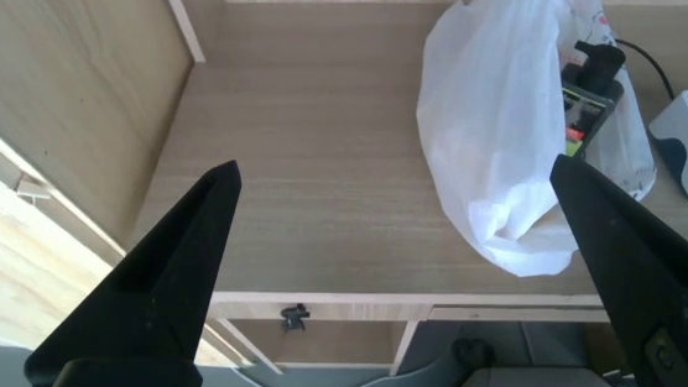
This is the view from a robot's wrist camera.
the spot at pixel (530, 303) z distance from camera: 39.5 cm.
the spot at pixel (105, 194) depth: 41.9 cm.
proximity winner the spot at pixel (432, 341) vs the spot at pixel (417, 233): The spot at pixel (417, 233).
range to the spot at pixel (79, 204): 38.5 cm.
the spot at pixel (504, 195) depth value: 33.0 cm.
